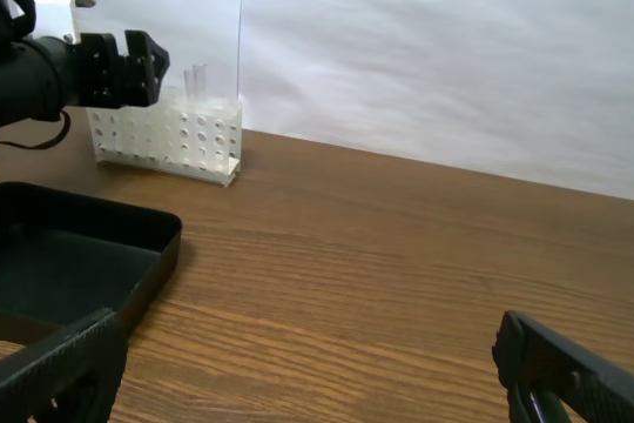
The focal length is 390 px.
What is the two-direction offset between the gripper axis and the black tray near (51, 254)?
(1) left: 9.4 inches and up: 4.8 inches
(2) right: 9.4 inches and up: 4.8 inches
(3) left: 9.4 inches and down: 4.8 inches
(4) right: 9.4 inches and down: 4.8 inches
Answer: 3
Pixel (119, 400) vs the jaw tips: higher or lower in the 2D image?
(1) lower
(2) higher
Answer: 1
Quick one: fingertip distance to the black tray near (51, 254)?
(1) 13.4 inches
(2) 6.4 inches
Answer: 1
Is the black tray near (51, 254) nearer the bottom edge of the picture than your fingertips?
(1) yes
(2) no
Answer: 2
